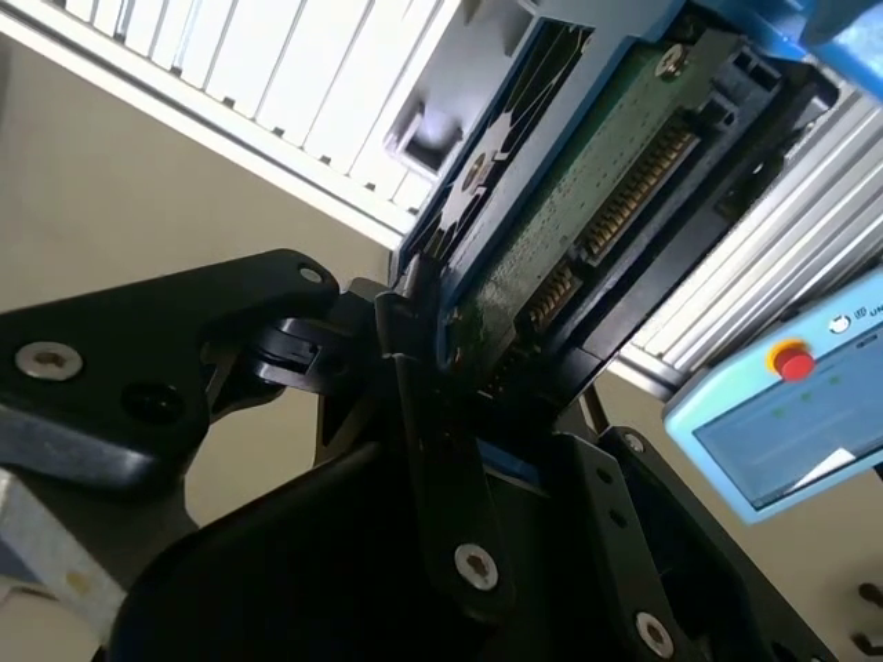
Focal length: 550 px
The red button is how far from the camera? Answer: 0.459 meters.
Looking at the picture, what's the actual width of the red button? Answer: 0.030 meters.
